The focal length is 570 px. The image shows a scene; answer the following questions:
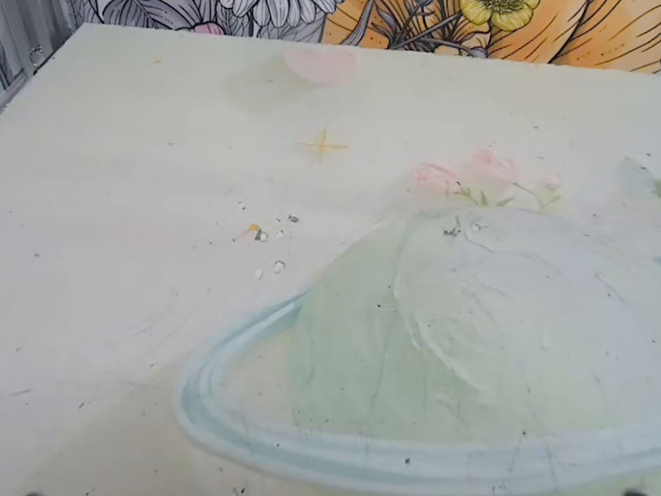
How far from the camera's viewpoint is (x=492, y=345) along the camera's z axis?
246mm

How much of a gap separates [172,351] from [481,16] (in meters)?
0.327

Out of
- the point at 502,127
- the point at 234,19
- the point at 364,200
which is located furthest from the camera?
the point at 234,19

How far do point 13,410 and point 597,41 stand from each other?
432mm

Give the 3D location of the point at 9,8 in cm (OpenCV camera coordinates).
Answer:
(-24.2, -17.0, 42.4)

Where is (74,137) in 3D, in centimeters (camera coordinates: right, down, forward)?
(-15.1, -6.2, 33.6)

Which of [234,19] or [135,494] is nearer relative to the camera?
[135,494]

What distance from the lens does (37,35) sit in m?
0.443

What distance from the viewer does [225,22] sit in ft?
1.474

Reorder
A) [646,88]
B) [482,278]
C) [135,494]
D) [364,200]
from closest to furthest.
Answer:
[135,494] < [482,278] < [364,200] < [646,88]

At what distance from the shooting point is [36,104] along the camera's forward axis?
1.174 ft

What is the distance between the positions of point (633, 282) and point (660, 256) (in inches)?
1.04

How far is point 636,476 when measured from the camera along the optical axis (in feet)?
0.686

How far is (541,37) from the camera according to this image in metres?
0.426

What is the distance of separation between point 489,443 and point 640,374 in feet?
0.246

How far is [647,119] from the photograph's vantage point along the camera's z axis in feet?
1.207

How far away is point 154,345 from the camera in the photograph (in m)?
0.241

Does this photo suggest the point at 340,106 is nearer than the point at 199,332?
No

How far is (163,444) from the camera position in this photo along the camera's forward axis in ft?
0.699

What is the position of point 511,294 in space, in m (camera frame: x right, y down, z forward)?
(0.084, 0.019, 0.264)

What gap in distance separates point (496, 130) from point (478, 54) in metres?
0.116

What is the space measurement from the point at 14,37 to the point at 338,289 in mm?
349

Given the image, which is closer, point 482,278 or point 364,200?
point 482,278
